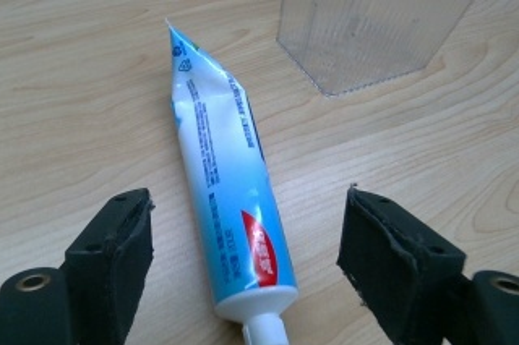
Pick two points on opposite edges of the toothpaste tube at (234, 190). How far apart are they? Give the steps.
Physical size ≈ 4.0 cm
Edge pixels: (191, 200), (269, 183)
Apparent size = sqrt((269 - 191)^2 + (200 - 183)^2) = 80 px
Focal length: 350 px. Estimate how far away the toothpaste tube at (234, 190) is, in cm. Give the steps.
Distance = focal length * physical size / apparent size = 350 * 4.0 / 80 = 17.5 cm
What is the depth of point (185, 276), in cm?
18.1
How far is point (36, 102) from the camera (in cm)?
24.2
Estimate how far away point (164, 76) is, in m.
0.262
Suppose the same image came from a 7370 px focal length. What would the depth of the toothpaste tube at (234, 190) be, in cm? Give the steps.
Distance = focal length * physical size / apparent size = 7370 * 4.0 / 80 = 368.5 cm
